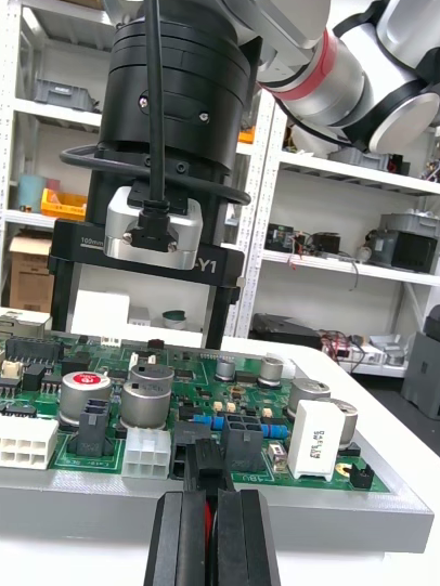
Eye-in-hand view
please estimate depth for the board at 237,400
Use m.
=> about 0.21m
Is it point 283,326 or the white connector at 146,466 that's closer to the camera?
=> the white connector at 146,466
Now find how far point 362,351 is from the board at 237,400. Use m.
=> about 2.82m
In terms of distance to the camera, which is greater: point 348,245 or point 30,166?
=> point 348,245
How far from the camera would you say point 362,351 is in m?
=> about 2.84m
In this picture, how far from the camera is point 405,191 in m?
=> about 2.91m
what is distance of point 424,315 to the camera
Use m.
=> about 2.89m
